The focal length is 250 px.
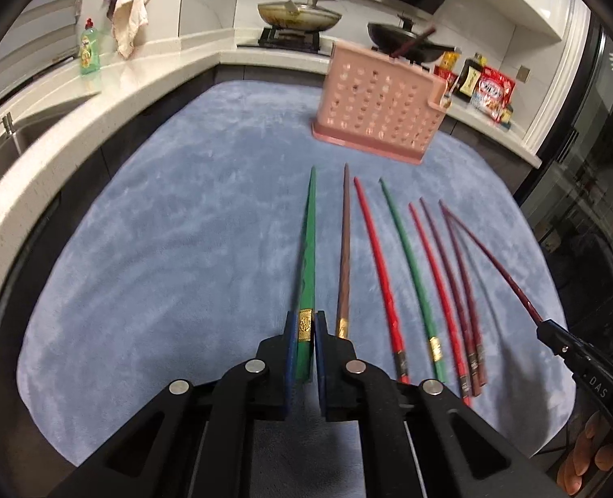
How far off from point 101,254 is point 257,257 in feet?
0.466

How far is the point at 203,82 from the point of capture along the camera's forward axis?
1.676ft

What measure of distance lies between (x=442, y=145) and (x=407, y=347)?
1.558 ft

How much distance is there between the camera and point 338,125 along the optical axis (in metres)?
0.317

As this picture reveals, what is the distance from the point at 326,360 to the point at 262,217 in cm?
16.2

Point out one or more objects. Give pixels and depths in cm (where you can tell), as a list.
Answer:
- green chopstick (308, 249): 18.7 cm
- sink (5, 132)
- green dish-soap bottle (90, 46)
- blue mat (163, 241): 18.3 cm
- white countertop (62, 124)
- pink perforated utensil holder (380, 108): 28.9 cm

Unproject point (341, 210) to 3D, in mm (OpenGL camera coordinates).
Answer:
(35, 38, -245)

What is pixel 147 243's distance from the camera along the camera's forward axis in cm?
17.8

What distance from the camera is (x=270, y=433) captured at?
0.389 feet

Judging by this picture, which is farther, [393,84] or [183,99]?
[183,99]

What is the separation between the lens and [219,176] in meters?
0.242

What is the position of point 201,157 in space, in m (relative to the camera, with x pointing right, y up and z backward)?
(-0.122, 0.107, -0.258)

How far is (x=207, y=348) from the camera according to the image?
0.143m

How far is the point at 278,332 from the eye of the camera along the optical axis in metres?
0.160

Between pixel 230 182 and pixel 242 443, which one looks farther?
pixel 230 182

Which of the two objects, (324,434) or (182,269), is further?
(182,269)

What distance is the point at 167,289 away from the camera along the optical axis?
0.525ft

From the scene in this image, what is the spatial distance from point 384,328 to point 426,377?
0.054 m
